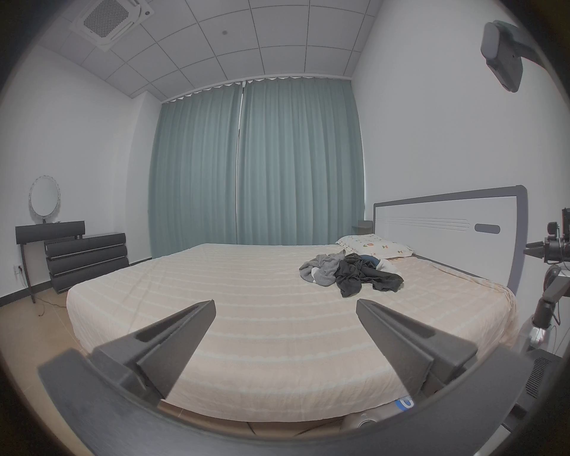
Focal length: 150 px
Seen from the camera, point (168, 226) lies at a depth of 2.07 m.
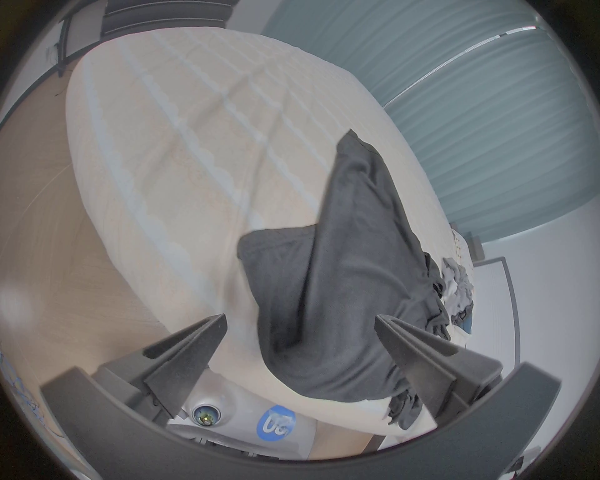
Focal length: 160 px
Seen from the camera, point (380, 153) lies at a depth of 0.40 m.
